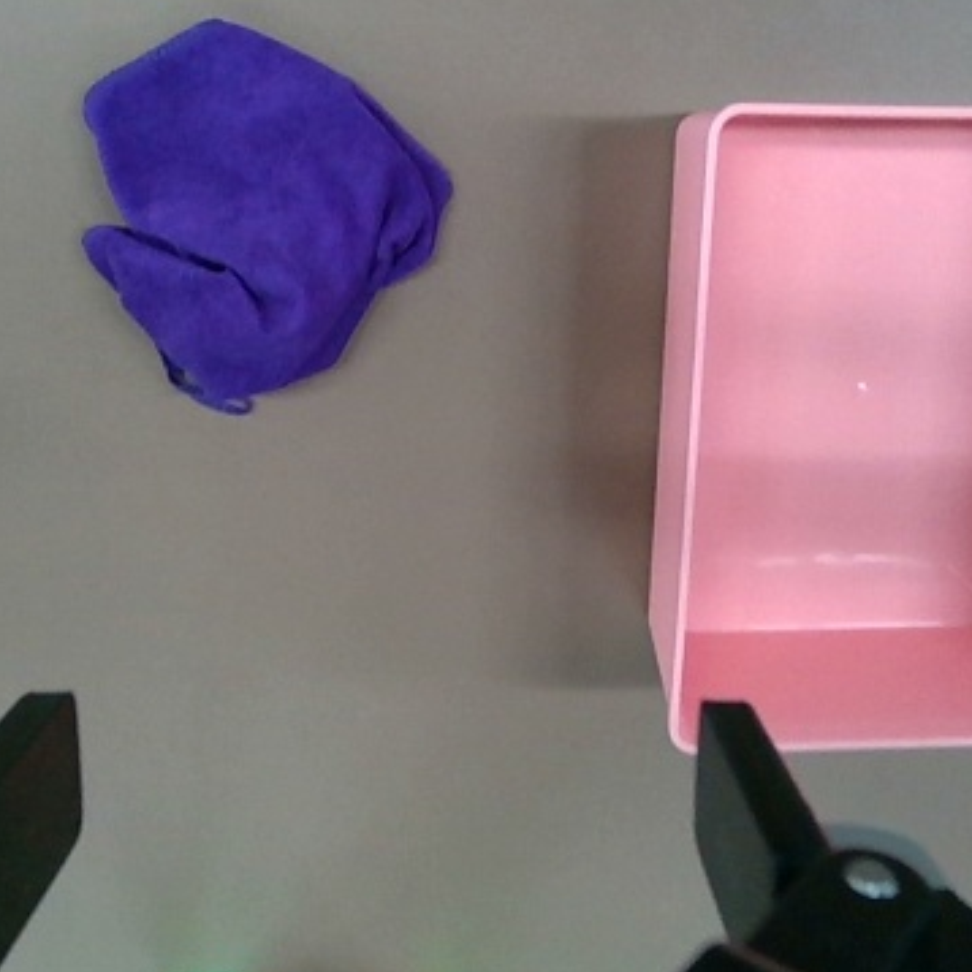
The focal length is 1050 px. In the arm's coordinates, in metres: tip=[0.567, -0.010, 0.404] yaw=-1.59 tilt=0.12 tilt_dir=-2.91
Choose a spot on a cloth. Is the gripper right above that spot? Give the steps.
Cloth: at (262, 202)
Going straight down, the gripper lands at: (416, 270)
Offset right in the picture ≈ -0.077 m
Offset up in the picture ≈ 0.040 m
Picture right, in the arm's axes = (cos(yaw), sin(yaw)) = (cos(-1.59), sin(-1.59)) = (-0.019, -1.000)
Picture up, in the arm's axes = (-sin(yaw), cos(yaw)) = (1.000, -0.019)
Move = offset right × picture right + offset up × picture up = -0.077 × (-0.019, -1.000) + 0.040 × (1.000, -0.019) = (0.041, 0.076) m
Target = tip + move = (0.567, -0.010) + (0.041, 0.076) = (0.608, 0.066) m
Length of the move = √(0.041² + 0.076²) = 0.086 m
Lined up (within 0.02 m)? 0.086 ≥ 0.02, so no
